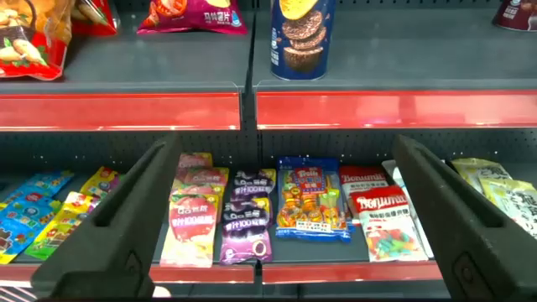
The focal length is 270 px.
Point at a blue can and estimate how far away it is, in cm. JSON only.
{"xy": [303, 18], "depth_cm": 25.2}
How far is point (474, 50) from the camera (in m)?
0.347
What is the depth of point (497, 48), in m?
0.354
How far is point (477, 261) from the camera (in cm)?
7.6
